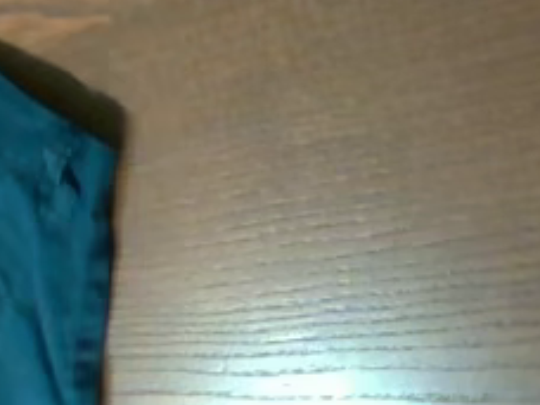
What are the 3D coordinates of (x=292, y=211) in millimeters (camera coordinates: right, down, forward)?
(8, 4, 292)

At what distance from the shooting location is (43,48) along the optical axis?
31.4 centimetres

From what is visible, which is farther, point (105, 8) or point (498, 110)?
point (105, 8)

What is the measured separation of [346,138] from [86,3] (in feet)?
0.39

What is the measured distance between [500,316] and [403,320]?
33 mm

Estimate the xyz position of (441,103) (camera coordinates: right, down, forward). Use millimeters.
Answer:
(58, -33, 275)

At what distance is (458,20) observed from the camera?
0.893 feet

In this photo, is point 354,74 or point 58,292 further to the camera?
point 58,292

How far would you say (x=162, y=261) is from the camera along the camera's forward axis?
1.011 ft

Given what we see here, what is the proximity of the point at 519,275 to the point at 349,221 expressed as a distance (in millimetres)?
61

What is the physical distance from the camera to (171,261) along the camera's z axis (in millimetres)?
307

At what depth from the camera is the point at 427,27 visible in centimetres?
27.5

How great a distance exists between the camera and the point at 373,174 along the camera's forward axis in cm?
28.3

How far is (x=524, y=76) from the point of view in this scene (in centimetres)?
26.8

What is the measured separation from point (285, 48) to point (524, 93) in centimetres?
8.3

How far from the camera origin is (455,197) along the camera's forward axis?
27.7 centimetres

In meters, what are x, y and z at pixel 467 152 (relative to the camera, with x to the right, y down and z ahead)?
(0.066, -0.016, 0.274)

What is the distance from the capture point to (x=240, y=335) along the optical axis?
302 millimetres

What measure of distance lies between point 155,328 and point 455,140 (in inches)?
5.38
